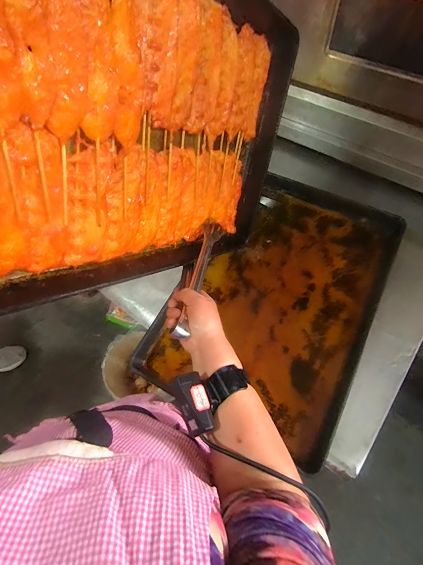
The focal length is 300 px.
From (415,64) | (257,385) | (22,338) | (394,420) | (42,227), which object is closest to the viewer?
(42,227)

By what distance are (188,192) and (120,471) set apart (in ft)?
1.379

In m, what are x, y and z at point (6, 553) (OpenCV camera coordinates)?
(-0.122, 0.161, 0.176)

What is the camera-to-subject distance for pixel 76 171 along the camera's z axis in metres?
0.361

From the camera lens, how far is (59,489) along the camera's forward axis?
21.5cm

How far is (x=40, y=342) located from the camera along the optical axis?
4.688 ft

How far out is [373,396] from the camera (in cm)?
57.8

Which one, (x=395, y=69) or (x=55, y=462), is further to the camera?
(x=395, y=69)

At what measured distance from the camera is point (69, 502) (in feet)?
0.672

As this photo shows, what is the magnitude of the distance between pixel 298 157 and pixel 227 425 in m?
0.860

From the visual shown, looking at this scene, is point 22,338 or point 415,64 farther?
point 22,338

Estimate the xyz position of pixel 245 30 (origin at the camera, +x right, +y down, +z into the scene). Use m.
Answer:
(0.054, -0.398, 0.469)

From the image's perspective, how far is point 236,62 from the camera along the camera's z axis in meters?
0.475

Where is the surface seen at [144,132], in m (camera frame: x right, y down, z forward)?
(-0.091, -0.204, 0.401)

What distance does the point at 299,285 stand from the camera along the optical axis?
2.257ft

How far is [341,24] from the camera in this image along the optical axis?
0.658 m

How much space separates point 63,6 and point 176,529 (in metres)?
0.444

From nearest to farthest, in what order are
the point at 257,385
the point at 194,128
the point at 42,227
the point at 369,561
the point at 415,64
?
the point at 42,227, the point at 194,128, the point at 257,385, the point at 415,64, the point at 369,561

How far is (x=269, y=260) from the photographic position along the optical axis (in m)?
0.724

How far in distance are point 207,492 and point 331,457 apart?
16.12 inches

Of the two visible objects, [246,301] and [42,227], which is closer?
[42,227]

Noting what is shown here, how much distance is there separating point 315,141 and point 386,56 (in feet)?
0.798

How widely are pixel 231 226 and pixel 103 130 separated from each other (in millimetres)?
344
